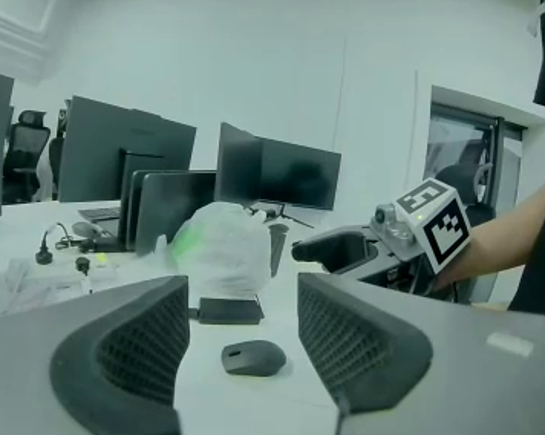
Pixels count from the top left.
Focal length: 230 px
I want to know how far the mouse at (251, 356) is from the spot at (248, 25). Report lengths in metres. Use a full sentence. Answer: The mouse at (251, 356) and the spot at (248, 25) are 1.953 metres apart.
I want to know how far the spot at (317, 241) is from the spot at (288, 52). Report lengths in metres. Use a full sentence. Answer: The spot at (317, 241) and the spot at (288, 52) are 1.577 metres apart.
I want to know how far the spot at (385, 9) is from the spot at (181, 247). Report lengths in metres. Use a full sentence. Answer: The spot at (385, 9) and the spot at (181, 247) are 1.962 metres apart.
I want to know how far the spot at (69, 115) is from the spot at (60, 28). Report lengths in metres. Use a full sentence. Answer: The spot at (69, 115) and the spot at (60, 28) are 3.122 metres apart.
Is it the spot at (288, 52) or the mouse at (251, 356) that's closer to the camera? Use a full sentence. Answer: In this photo, of the spot at (288, 52) and the mouse at (251, 356), the one closer to the camera is the mouse at (251, 356).
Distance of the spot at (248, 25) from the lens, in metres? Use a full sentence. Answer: The camera sees the spot at (248, 25) at a depth of 1.358 metres.
